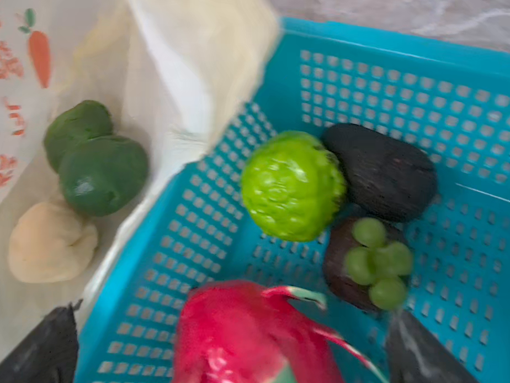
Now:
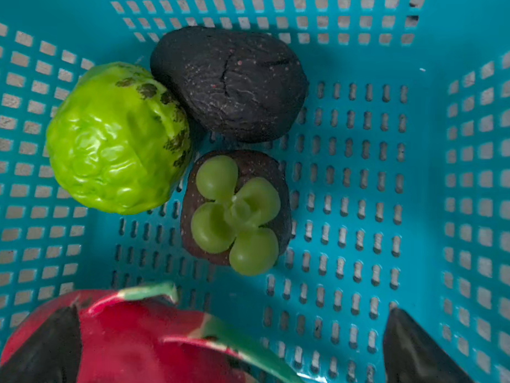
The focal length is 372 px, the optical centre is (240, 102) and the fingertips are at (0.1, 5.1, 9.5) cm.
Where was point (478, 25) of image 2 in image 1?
out of view
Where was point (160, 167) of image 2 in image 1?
[324, 212]
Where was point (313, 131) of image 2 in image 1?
[427, 228]
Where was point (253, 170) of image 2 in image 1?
[393, 236]
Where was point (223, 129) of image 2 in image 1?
[371, 202]
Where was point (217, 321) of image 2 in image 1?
[344, 338]
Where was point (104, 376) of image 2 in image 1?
[280, 336]
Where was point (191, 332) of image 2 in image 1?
[333, 334]
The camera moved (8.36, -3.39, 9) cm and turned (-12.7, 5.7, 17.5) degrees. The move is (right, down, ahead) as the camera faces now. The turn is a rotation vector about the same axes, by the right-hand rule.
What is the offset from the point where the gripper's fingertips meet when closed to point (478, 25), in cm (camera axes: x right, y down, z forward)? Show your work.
Same point in image 1: out of view, so can't triangulate
Depth by eye ≈ 16.5 cm
Right of the camera ≈ 10.6 cm
Down from the camera ≈ -3.2 cm
Offset = (right, down, depth) − fingertips = (10.6, -3.2, 16.5) − (0.1, 5.1, 9.5) = (10.5, -8.3, 7.0) cm
Would closing now pinch that exact spot? no
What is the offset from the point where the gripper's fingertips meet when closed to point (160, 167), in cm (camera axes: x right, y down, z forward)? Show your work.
Same point in image 1: (324, 212)
Lens distortion: small
Corrected for the turn = (324, 212) rotated by (12.7, -5.7, -17.5) degrees = (300, 103)
Parallax in x = 300 − 160 = 140 px
Pixels from centre = 300 − 240 = 60 px
Depth = (focal length × move right − pixels from centre × move ahead) / parallax = (372 × 8.36 − 60 × 9) / 140 = (3109.92 − 540) / 140 = 2569.92 / 140 = 18.4 cm
Right of the camera ≈ -3.9 cm
Down from the camera ≈ 3.0 cm
Offset = (right, down, depth) − fingertips = (-3.9, 3.0, 18.4) − (0.1, 5.1, 9.5) = (-4.0, -2.1, 8.9) cm
Would closing now pinch that exact spot? no
